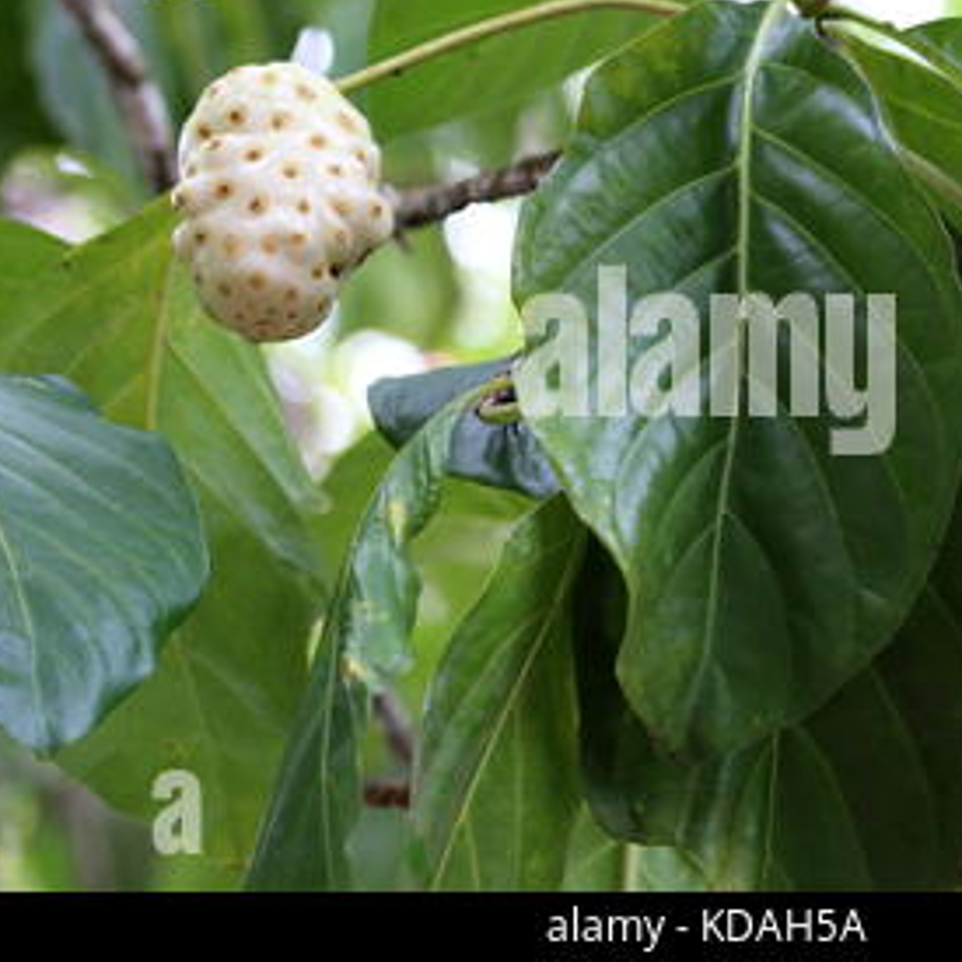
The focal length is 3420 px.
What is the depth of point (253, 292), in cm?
86.6
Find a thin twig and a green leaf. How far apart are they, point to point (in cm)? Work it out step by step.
Thin twig: at (508, 26), depth ~ 96.3 cm
Green leaf: at (746, 487), depth ~ 85.5 cm
Offset in the image plane ~ 14.3 cm
Depth offset = 96.3 - 85.5 = 10.8 cm
Total distance = sqrt(offset in the image plane**2 + depth offset**2) = sqrt(14.3**2 + 10.8**2) = 17.9 cm
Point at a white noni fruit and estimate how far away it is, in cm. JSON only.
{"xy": [278, 197], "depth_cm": 86.9}
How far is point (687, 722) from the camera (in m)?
0.841
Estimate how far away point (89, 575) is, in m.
0.868
